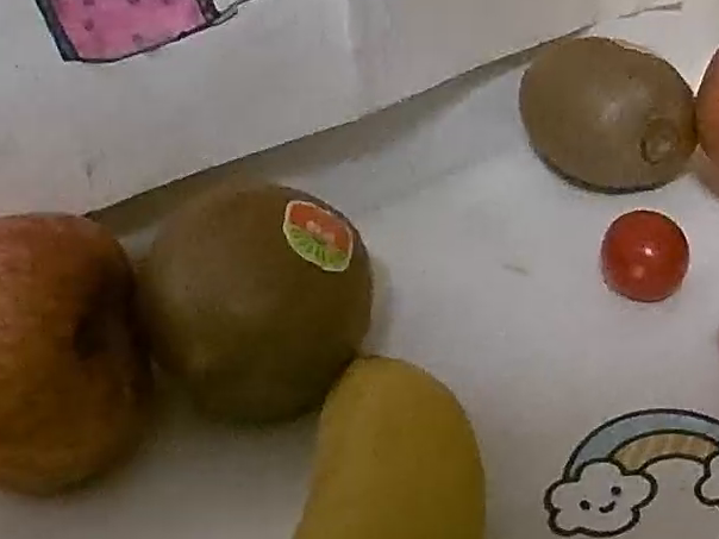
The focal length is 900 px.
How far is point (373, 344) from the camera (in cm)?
23.8
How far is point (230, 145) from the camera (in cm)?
24.9
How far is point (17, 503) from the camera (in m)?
0.216
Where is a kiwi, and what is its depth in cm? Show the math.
Pixel: (260, 298)
Endpoints: (234, 191), (286, 422)
Size in the image = √((286 − 234)² + (422 − 191)²) = 237 px
Physical size ≈ 5.6 cm
Depth = focal length × physical size / size in the image = 900 × 5.6 / 237 = 21.3 cm
